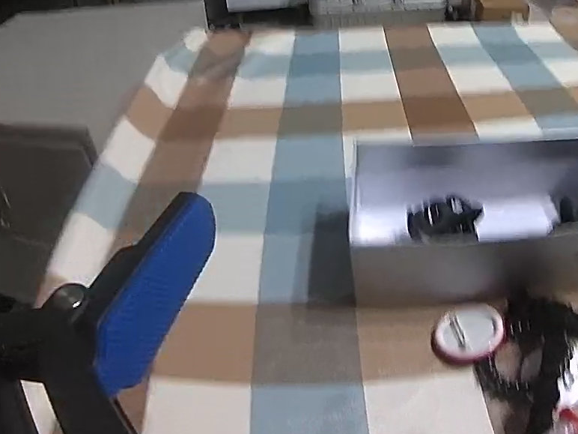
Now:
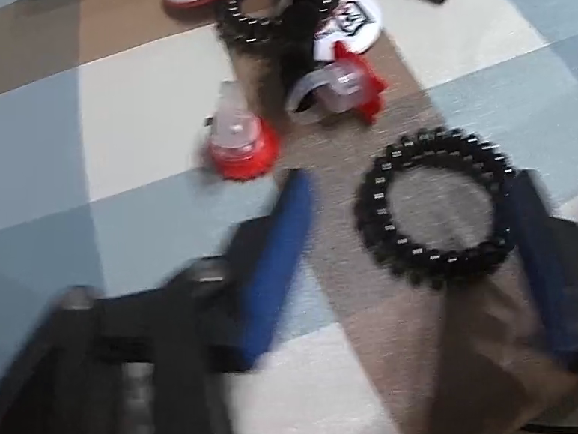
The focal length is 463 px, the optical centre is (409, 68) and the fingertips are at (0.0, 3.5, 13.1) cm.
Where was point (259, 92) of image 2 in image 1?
[504, 428]
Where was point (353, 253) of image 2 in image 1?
out of view
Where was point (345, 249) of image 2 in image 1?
out of view
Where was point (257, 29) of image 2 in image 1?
[510, 388]
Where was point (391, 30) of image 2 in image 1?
out of view
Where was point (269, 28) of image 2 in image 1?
[519, 390]
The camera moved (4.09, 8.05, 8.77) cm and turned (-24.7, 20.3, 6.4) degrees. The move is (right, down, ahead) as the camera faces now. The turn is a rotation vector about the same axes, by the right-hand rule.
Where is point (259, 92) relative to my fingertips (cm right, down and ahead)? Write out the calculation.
Match in image 1: (504, 428)
Lens distortion: too large to triangulate
Depth ≈ 16.0 cm
Right of the camera ≈ -5.4 cm
Down from the camera ≈ 0.9 cm
Offset = (right, down, depth) - fingertips = (-5.4, 0.9, 16.0) - (0.0, 3.5, 13.1) = (-5.4, -2.6, 2.9) cm
If I closed now, would that point be between the fingertips? no
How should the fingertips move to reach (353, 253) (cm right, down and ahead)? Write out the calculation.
Match in image 1: out of view, so can't triangulate
Depth ≈ 12.8 cm
Right of the camera ≈ -1.6 cm
Down from the camera ≈ 5.5 cm
Offset = (right, down, depth) - fingertips = (-1.6, 5.5, 12.8) - (0.0, 3.5, 13.1) = (-1.6, 2.0, -0.3) cm
If I closed now, would that point be between the fingertips? no
